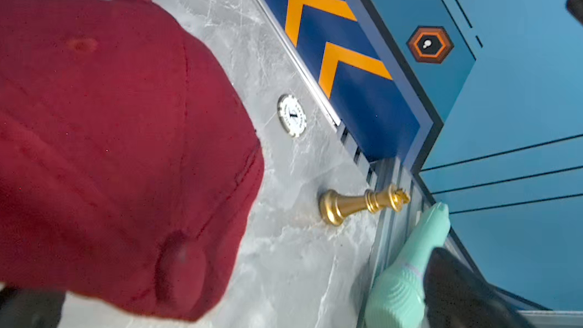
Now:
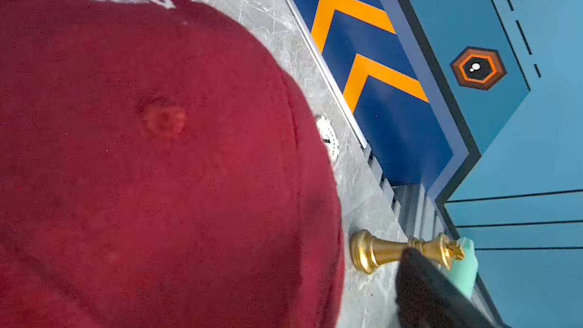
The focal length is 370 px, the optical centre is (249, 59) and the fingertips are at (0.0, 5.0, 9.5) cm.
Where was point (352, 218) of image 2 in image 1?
[321, 181]
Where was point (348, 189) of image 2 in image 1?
[317, 156]
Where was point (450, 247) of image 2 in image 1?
[398, 193]
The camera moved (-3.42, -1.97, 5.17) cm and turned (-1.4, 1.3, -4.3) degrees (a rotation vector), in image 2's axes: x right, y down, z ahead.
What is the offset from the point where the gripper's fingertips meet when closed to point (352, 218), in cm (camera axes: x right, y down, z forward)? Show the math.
Same point in image 1: (321, 181)
Lens distortion: small
With the camera's turn undone = (321, 181) rotated by (1.4, -1.3, 4.3) degrees = (303, 175)
Shift in x = 303 - 352 = -49 px
Pixels from centre = 303 - 249 = 54 px
Depth = (focal length · move right - pixels from centre · move ahead) / shift = (370 · (-3.42) - 54 · 5.17) / (-49) = (-1265.4 - 279.18) / (-49) = -1544.58 / (-49) = 31.5 cm
Right of the camera ≈ 8.8 cm
Down from the camera ≈ 12.8 cm
From the fingertips = (right, down, depth) - fingertips = (8.8, 12.8, 31.5) - (0.0, 5.0, 9.5) = (8.8, 7.8, 22.0) cm
Between the fingers? no
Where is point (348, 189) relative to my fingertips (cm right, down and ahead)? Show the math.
Same point in image 1: (317, 156)
Lens distortion: small
With the camera's turn undone = (317, 156) rotated by (1.4, -1.3, 4.3) degrees = (301, 151)
Shift in x = 301 - 348 = -47 px
Pixels from centre = 301 - 249 = 52 px
Depth = (focal length · move right - pixels from centre · move ahead) / shift = (370 · (-3.42) - 52 · 5.17) / (-47) = (-1265.4 - 268.84) / (-47) = -1534.24 / (-47) = 32.6 cm
Right of the camera ≈ 8.7 cm
Down from the camera ≈ 10.7 cm
From the fingertips = (right, down, depth) - fingertips = (8.7, 10.7, 32.6) - (0.0, 5.0, 9.5) = (8.7, 5.7, 23.1) cm
Between the fingers? no
